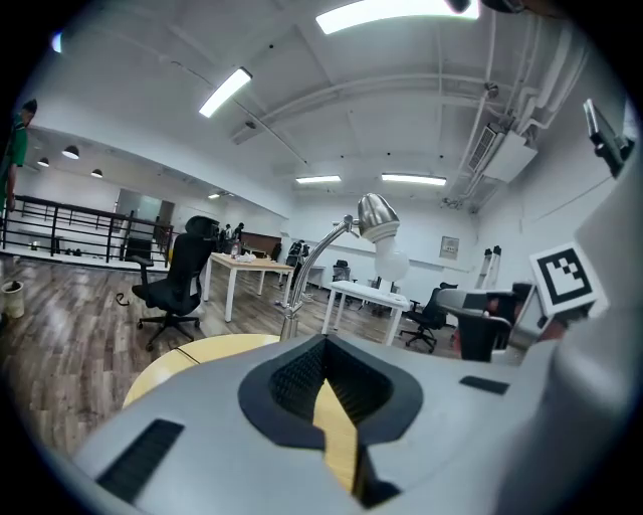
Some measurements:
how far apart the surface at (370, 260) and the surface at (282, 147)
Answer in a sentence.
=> A straight line from the surface at (370, 260) to the surface at (282, 147) would be 376cm long.
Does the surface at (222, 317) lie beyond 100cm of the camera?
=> yes
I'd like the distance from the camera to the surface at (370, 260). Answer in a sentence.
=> The surface at (370, 260) is at a depth of 414cm.
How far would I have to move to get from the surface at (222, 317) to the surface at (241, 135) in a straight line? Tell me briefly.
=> Straight-line distance, the surface at (222, 317) to the surface at (241, 135): 395cm.
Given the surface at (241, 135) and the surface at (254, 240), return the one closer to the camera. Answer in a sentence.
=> Of the surface at (241, 135) and the surface at (254, 240), the shallower in depth is the surface at (241, 135).
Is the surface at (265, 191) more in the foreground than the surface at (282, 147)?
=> no
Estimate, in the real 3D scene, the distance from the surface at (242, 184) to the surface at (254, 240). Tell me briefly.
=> Straight-line distance, the surface at (242, 184) to the surface at (254, 240): 293cm.
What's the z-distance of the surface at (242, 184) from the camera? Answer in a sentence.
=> Seen from the camera, the surface at (242, 184) lies at a depth of 363cm.
